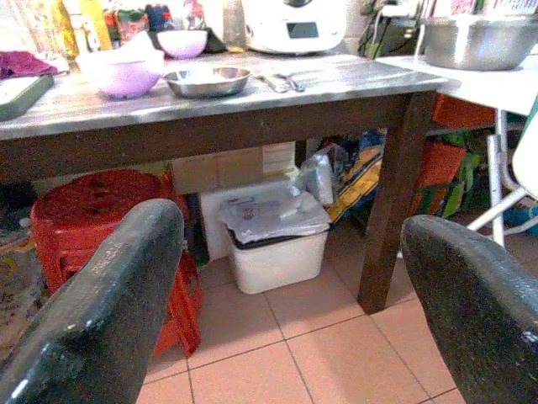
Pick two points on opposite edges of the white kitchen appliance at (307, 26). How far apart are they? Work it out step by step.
Real size ≈ 28.5 cm
Edge pixels: (246, 26), (345, 26)
Size in the image = 345 - 246 = 99 px
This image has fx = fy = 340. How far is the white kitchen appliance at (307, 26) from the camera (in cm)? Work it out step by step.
Depth = focal length · real size / size in the image = 340 · 28.5 / 99 = 97.9 cm
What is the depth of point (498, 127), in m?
0.915
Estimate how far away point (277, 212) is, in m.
1.088
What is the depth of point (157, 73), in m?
0.593
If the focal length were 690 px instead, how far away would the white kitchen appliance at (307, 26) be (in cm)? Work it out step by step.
Depth = focal length · real size / size in the image = 690 · 28.5 / 99 = 198.6 cm
